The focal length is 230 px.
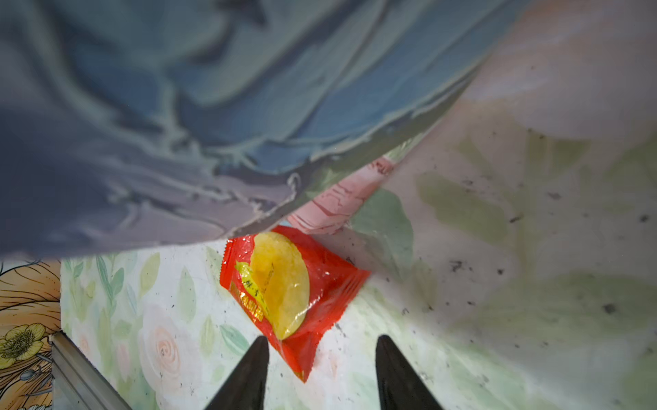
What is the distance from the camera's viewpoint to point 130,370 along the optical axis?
0.256 metres

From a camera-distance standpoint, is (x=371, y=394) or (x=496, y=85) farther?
(x=371, y=394)

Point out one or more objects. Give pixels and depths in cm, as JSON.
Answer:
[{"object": "table", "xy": [498, 247], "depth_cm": 10.3}, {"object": "red packet", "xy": [291, 294], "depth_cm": 12.8}]

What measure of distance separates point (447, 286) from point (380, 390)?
0.182ft

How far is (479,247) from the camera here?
4.16 inches

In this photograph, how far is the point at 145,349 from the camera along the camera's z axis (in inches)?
9.47

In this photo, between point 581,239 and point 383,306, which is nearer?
point 581,239

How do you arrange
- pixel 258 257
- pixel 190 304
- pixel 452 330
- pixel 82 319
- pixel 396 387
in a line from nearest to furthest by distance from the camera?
pixel 396 387, pixel 452 330, pixel 258 257, pixel 190 304, pixel 82 319

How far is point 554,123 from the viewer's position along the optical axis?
0.093 meters

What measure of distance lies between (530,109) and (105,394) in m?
0.481

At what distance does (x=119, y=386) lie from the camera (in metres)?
0.270

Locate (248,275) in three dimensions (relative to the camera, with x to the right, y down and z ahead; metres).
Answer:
(-0.049, 0.037, 0.151)

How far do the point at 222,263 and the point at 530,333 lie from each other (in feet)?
0.604

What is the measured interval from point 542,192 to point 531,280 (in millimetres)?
35

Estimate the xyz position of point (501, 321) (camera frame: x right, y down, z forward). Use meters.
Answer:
(0.080, 0.045, 0.103)

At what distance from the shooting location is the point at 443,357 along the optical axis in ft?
0.371

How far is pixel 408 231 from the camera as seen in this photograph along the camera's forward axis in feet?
0.394

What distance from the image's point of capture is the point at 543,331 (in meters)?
0.096
